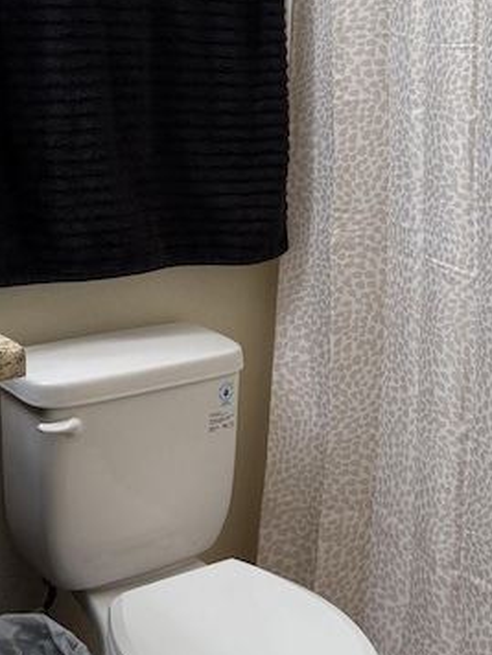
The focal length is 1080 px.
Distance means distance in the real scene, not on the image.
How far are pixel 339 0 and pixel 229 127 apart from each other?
0.31 meters

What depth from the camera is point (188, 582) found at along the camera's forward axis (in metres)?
1.75

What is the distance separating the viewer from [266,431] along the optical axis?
7.40 feet

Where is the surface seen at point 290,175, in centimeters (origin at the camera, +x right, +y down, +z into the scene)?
(9, -30, 209)

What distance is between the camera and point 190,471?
1860 mm

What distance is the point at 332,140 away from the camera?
200cm

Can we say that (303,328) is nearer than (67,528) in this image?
No

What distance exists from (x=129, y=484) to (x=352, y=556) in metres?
0.57

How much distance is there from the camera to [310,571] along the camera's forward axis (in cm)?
225

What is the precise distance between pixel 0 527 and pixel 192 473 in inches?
14.1

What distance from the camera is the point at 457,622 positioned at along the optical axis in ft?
6.43

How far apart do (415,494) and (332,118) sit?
0.70 metres

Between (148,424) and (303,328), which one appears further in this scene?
(303,328)

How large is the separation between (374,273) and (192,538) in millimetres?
574

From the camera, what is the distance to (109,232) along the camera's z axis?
182 cm

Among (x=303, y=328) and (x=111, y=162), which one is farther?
(x=303, y=328)

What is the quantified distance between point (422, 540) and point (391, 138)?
2.36 feet

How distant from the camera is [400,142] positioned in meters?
1.93

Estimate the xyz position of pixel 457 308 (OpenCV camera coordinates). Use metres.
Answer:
(0.36, -0.04, 1.85)

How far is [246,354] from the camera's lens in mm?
2196

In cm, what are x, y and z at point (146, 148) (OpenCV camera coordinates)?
(-17, -31, 186)
